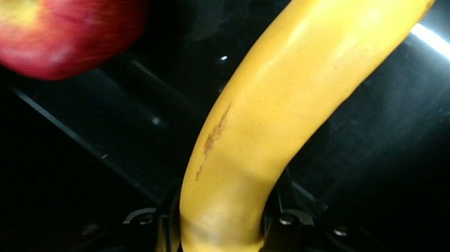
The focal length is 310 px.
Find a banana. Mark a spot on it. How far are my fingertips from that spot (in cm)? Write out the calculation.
Where the fingertips would meet: at (223, 210), depth ~ 16.4 cm
Banana: at (363, 1), depth ~ 9.8 cm
Ahead = object depth - fingertip depth = 9.8 - 16.4 = -6.6 cm
Right of the fingertips ~ 4.9 cm
Down from the fingertips ~ -9.2 cm
Straight-line distance = sqrt(ahead**2 + right**2 + down**2) = sqrt((-6.6)**2 + 4.9**2 + (-9.2)**2) = 12.3 cm
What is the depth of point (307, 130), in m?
0.115
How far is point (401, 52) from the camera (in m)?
0.153
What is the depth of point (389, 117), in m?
0.162
